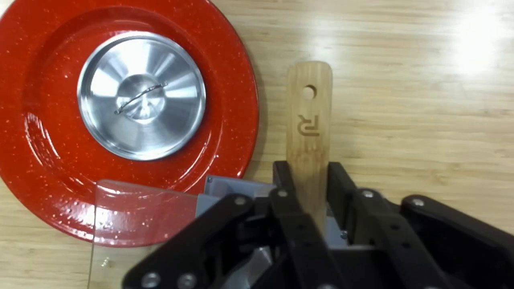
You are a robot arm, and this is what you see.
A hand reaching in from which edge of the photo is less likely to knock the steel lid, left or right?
right
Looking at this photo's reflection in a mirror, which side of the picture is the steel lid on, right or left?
right
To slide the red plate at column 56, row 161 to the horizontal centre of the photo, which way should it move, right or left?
right
